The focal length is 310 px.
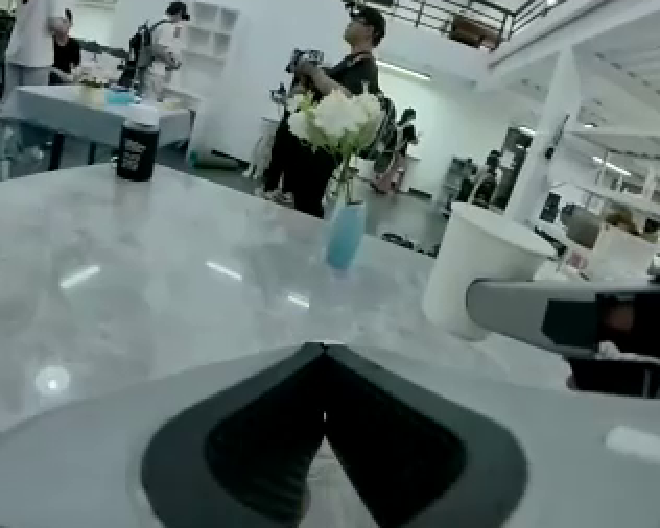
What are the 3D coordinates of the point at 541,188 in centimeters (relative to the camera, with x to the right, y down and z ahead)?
(196.7, -61.3, 254.3)

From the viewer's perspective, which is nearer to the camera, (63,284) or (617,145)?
(63,284)

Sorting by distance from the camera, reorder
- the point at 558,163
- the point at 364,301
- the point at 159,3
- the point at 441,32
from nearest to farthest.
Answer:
the point at 364,301 → the point at 558,163 → the point at 159,3 → the point at 441,32

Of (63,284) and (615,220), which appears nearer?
(63,284)

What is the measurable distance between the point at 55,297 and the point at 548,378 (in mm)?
657

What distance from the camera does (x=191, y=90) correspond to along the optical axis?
323.8 cm

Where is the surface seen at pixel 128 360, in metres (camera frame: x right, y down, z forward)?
(-0.181, 0.095, 0.264)

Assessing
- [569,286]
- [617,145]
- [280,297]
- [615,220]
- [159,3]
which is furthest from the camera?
[159,3]

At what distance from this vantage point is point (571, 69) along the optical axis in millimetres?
2144

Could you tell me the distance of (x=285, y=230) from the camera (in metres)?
0.641

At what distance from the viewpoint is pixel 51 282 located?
289 mm

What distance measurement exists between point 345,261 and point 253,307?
0.715 ft

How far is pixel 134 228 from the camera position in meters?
0.448

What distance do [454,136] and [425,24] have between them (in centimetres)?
198.2

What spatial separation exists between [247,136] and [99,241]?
3.482m

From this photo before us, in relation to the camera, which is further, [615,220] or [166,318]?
[615,220]

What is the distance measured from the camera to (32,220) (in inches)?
13.89

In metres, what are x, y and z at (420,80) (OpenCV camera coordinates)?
(1.569, -3.035, 4.582)

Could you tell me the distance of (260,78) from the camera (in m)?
3.201

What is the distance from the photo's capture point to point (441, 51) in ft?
13.477

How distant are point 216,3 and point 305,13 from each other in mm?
1135

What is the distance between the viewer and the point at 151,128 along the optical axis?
56.6cm

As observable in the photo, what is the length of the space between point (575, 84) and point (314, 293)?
3321 mm
